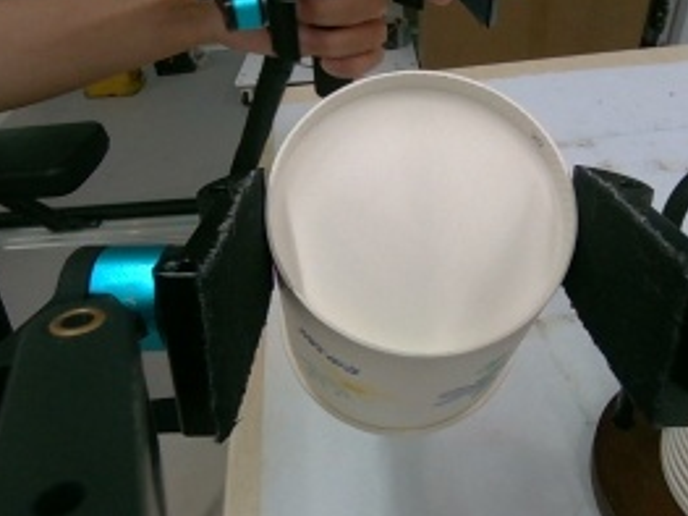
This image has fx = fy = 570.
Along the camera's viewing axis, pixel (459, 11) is 177.3 cm out.
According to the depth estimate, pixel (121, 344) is 6.7 cm from the camera.
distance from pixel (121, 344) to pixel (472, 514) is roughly 19.0 cm
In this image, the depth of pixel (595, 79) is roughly 52.3 cm.
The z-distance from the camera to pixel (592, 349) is 27.3 cm.
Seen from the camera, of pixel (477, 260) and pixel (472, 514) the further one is pixel (472, 514).
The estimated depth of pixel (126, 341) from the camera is 6.8 cm.
